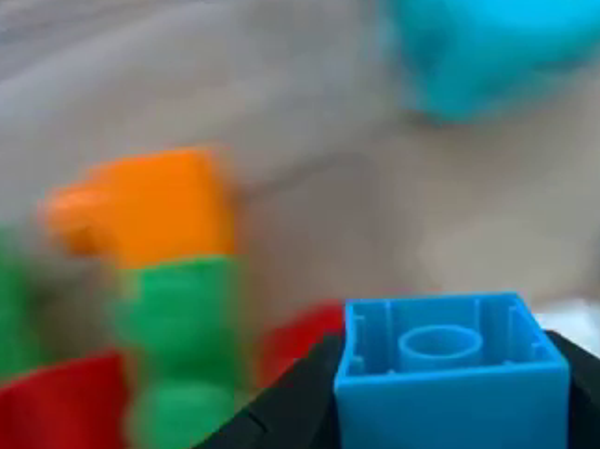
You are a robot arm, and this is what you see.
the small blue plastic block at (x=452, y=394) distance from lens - 7.8 centimetres
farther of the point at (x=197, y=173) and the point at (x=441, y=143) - the point at (x=441, y=143)
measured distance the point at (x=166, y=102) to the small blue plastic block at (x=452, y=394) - 20.2 centimetres
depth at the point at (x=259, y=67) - 25.2 centimetres
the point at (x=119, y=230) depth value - 20.9 centimetres
